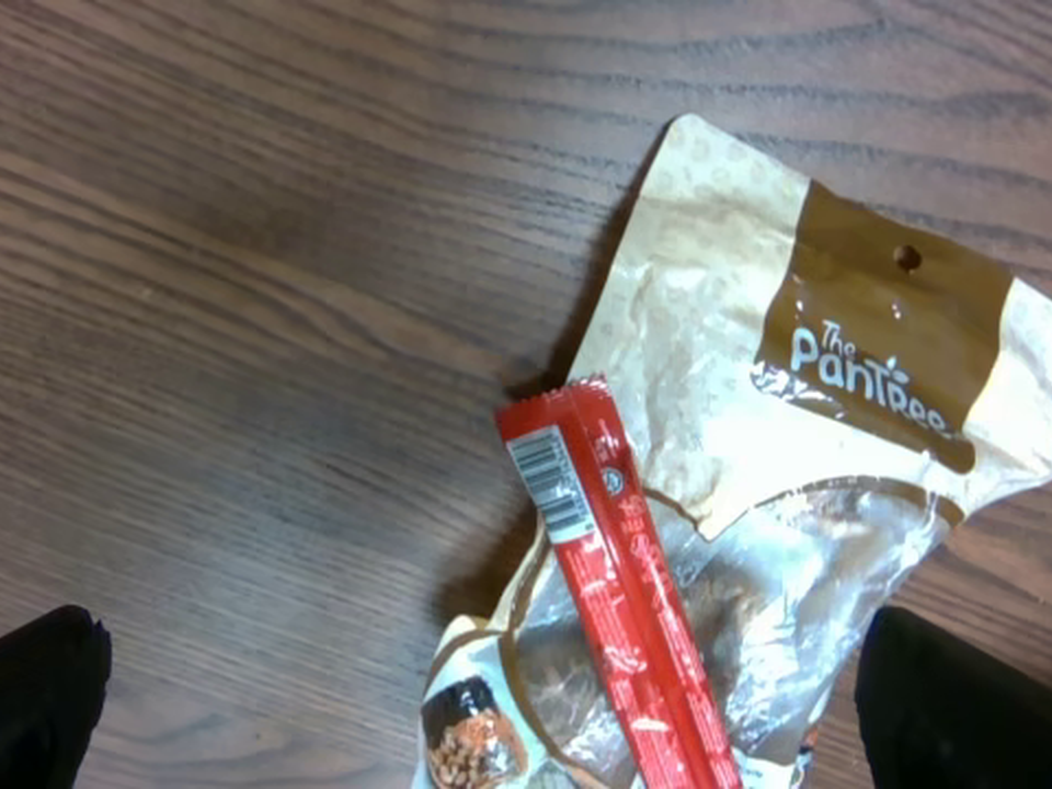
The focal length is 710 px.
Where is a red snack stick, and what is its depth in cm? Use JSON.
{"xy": [562, 428], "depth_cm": 20.1}
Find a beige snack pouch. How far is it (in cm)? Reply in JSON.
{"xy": [853, 380], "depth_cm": 19.3}
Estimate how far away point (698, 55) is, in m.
0.192
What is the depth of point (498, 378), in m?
0.217
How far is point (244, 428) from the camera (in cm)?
22.2
